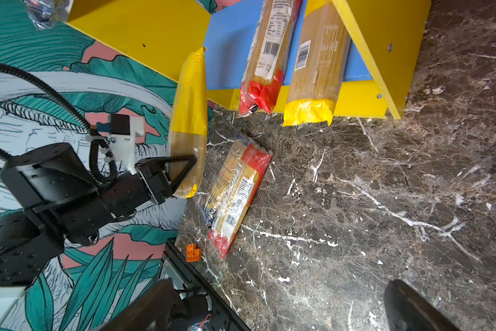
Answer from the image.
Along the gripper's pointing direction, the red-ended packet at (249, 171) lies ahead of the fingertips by 41.0 cm.
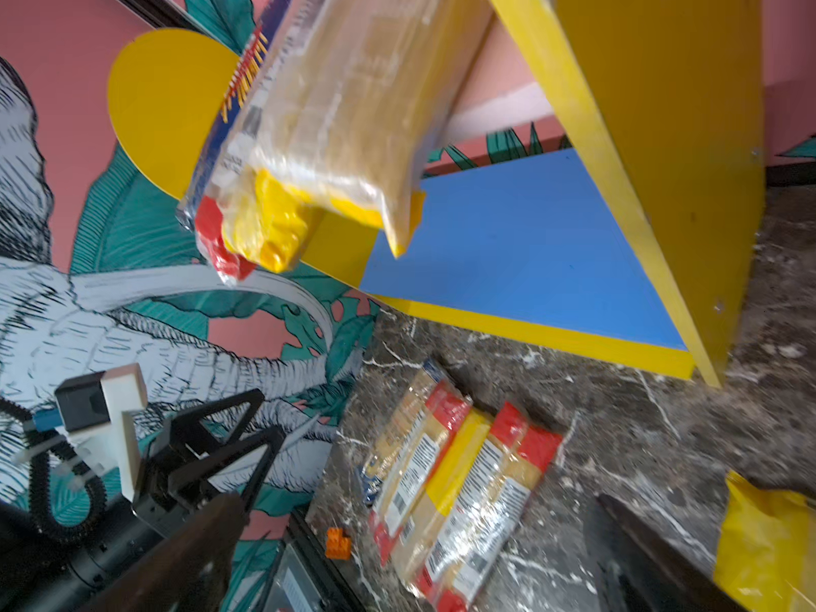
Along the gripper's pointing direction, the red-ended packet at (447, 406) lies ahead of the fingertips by 35.6 cm.
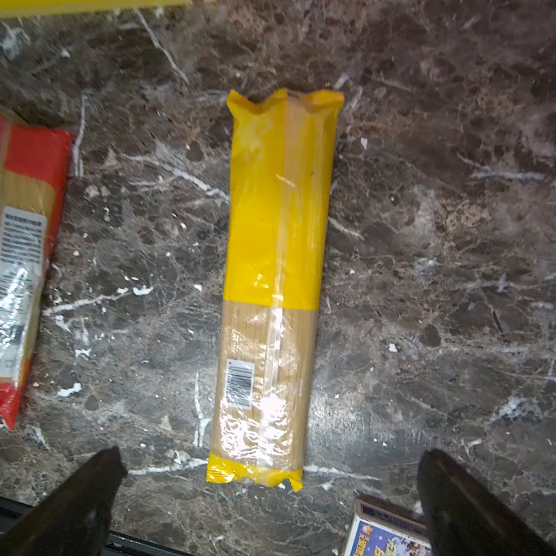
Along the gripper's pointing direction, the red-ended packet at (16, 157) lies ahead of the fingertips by 22.8 cm.
